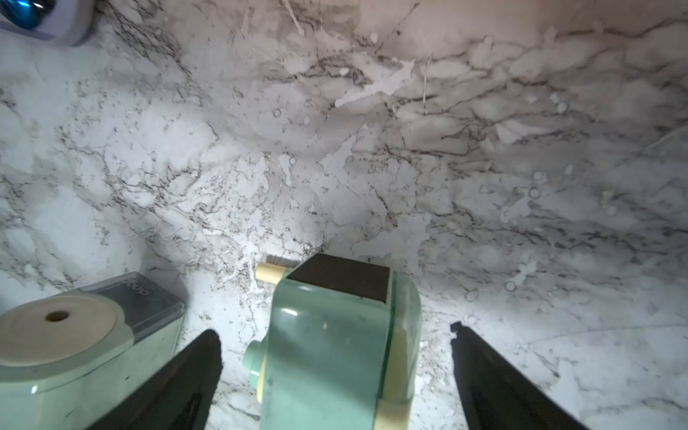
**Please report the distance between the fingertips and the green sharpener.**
approximately 0.6 cm

